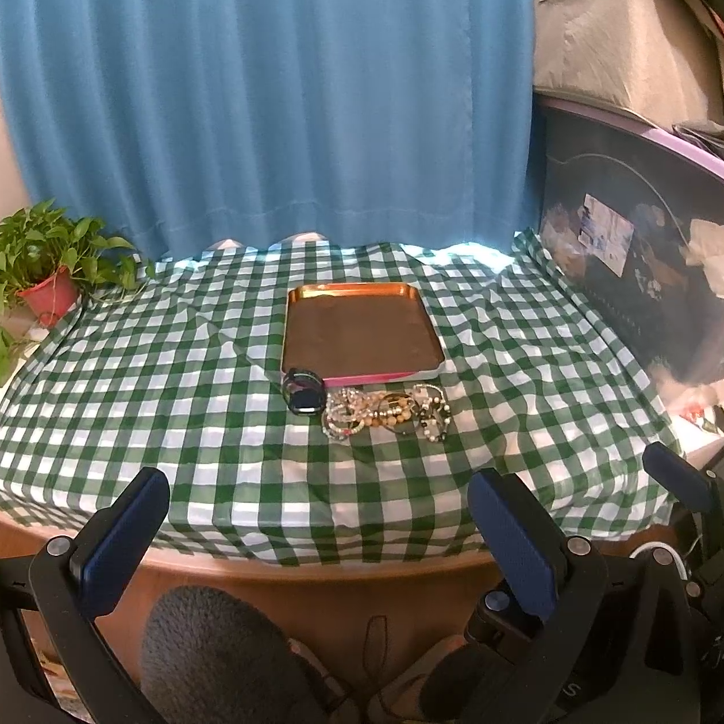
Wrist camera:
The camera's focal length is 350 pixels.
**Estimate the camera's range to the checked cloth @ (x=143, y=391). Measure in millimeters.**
538 mm

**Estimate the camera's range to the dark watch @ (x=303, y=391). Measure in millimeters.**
467 mm

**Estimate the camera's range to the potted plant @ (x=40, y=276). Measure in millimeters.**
598 mm

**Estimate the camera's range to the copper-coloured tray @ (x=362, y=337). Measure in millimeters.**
599 mm

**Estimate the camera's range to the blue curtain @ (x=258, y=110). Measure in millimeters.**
593 mm

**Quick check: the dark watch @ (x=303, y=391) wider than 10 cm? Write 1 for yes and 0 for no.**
0

